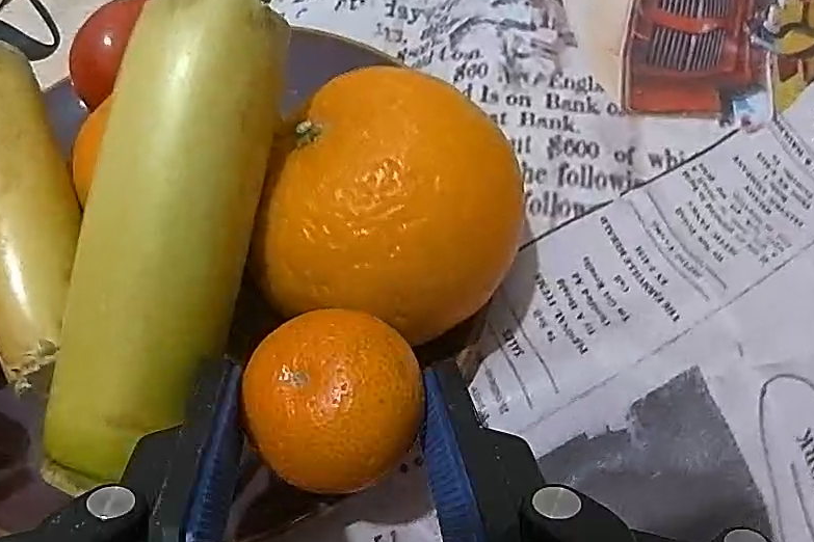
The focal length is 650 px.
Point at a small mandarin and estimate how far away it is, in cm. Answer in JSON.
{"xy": [330, 399], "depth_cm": 10.2}
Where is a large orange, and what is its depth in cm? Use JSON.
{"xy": [391, 204], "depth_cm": 12.3}
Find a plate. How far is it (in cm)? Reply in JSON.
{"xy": [265, 494], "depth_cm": 13.1}
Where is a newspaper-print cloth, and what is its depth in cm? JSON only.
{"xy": [812, 266], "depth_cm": 13.5}
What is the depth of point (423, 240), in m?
0.12
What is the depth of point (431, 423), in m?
0.10
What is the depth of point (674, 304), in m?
0.14
